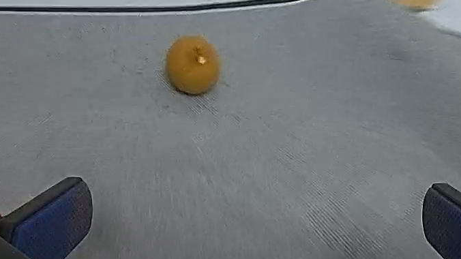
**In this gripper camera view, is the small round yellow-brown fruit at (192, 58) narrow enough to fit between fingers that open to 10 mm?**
no

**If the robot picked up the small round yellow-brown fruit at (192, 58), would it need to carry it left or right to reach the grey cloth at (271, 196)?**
right

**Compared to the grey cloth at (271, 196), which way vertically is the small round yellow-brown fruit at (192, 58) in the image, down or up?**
up

